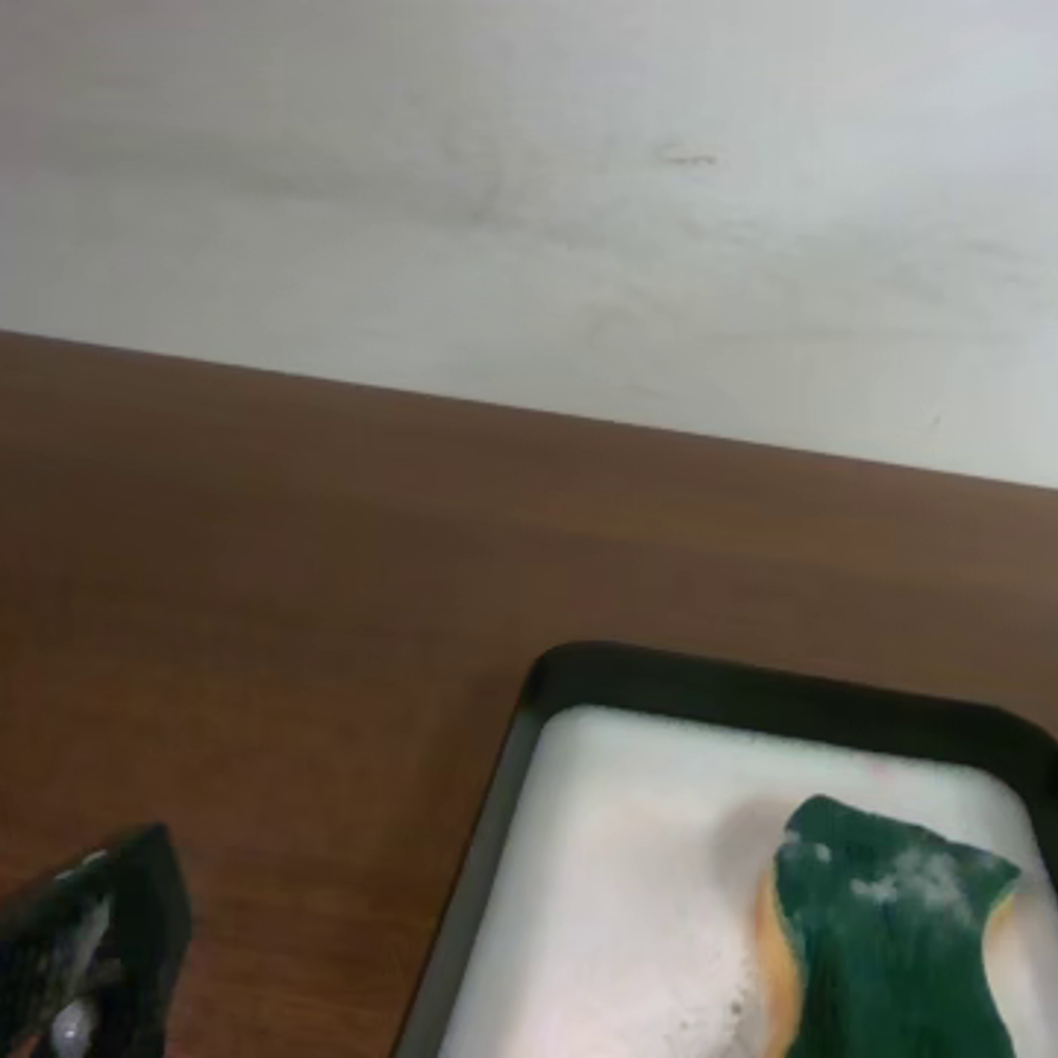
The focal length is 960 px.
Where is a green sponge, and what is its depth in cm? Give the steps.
Pixel: (880, 894)
Edge pixels: (759, 927), (985, 927)
Span in pixels = 985 - 759 = 226 px
True span ~ 6.2 cm
Distance from the camera = focal length * true span / span in pixels = 960 * 6.2 / 226 = 26.3 cm
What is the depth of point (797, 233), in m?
0.536
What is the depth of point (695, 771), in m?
0.331
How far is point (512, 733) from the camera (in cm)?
31.8
